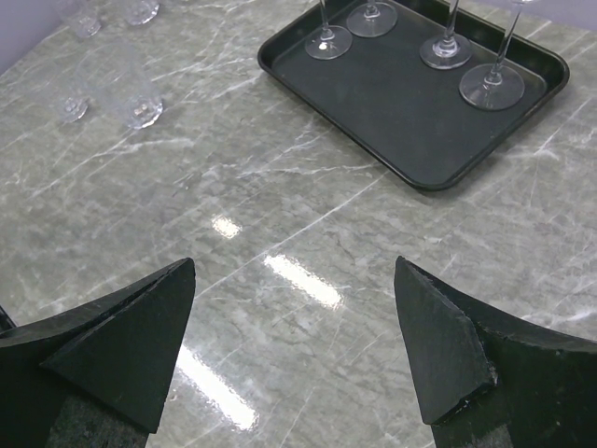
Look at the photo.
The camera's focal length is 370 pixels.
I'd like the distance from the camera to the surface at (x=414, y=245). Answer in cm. 38.1 centimetres from the camera.
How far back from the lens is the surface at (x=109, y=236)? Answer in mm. Roughly 464 millimetres from the viewpoint.
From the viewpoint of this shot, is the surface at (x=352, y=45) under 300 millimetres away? No
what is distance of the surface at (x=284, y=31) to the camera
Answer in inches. About 20.9 inches.
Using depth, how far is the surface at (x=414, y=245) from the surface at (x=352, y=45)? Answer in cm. Approximately 31.5 centimetres.
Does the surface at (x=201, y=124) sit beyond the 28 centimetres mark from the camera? Yes
